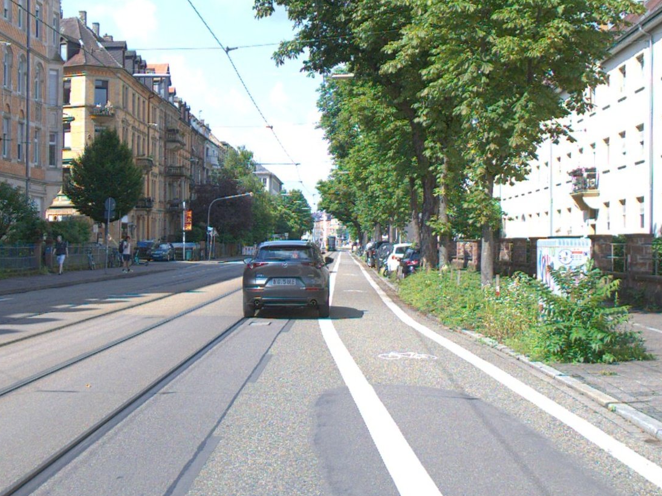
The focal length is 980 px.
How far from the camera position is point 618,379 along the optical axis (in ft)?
37.1

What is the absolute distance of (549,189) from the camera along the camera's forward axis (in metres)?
62.5

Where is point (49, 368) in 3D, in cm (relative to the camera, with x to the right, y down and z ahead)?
(-342, 140, 1168)

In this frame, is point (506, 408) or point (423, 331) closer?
point (506, 408)

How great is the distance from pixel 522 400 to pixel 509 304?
5813 mm

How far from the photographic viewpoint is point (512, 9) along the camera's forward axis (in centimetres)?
1872

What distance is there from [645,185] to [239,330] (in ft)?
99.2

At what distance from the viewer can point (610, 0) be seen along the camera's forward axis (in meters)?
18.4

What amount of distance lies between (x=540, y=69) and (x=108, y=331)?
9.40m

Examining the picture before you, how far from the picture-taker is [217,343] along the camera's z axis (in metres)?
15.1

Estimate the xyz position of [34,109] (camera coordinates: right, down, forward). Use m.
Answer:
(-18.22, -8.15, 58.76)

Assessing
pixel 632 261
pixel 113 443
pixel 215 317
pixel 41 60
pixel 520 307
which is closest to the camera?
pixel 113 443

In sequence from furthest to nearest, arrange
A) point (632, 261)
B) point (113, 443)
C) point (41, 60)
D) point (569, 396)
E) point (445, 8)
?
point (41, 60) → point (632, 261) → point (445, 8) → point (569, 396) → point (113, 443)

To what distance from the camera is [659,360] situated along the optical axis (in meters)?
12.8

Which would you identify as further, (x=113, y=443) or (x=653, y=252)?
(x=653, y=252)

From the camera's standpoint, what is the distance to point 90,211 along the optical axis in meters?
65.7

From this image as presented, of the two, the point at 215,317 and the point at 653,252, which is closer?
the point at 215,317

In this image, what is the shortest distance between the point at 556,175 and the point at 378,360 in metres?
49.9

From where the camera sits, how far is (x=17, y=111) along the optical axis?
55.9 m

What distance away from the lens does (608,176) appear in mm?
49025

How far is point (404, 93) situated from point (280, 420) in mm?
20337

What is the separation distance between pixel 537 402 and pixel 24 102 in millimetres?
52542

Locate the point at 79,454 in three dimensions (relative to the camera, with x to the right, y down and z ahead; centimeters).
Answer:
(-187, 146, 717)
